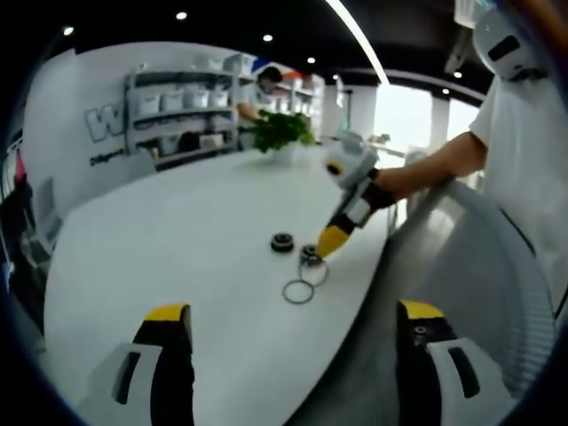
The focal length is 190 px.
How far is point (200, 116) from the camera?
2.378 metres

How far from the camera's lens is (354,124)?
4706 millimetres

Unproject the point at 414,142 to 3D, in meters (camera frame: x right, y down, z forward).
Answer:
(3.288, -1.994, 3.903)

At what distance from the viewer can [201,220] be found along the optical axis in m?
0.426

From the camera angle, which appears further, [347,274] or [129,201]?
[129,201]

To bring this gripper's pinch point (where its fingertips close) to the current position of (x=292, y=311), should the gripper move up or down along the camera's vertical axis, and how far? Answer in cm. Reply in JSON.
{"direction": "down", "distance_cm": 6.2}

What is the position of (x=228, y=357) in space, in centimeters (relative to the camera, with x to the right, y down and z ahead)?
(-6.7, 15.3, 15.8)

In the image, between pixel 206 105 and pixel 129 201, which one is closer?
pixel 129 201

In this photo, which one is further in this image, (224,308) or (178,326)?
(224,308)

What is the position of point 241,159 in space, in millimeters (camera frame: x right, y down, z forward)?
(-300, -370, 1125)

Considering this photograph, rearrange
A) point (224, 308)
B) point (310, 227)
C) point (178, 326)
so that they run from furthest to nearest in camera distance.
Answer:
point (310, 227) > point (224, 308) > point (178, 326)

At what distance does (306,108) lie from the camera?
3.975 meters

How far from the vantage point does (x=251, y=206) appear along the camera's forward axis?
0.502 m

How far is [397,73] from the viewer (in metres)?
3.001

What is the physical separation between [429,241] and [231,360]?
31.0 cm

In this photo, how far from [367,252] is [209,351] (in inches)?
12.05

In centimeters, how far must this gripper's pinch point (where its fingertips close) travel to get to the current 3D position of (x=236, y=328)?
12.8

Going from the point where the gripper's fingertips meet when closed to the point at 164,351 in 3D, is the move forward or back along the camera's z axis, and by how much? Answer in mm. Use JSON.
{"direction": "back", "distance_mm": 66}

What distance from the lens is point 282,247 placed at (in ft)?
1.055

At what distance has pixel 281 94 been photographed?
324.6 cm

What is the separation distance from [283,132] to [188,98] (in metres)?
1.744

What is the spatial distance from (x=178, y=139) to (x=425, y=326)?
8.562 ft

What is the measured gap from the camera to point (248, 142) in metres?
1.448

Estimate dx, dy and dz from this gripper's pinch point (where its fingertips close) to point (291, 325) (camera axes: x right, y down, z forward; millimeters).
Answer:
(-1, 72, 88)

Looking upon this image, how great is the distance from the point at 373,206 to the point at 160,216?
51.4 cm

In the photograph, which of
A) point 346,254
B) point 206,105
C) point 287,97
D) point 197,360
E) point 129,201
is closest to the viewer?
point 197,360

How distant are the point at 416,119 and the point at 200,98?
4.952m
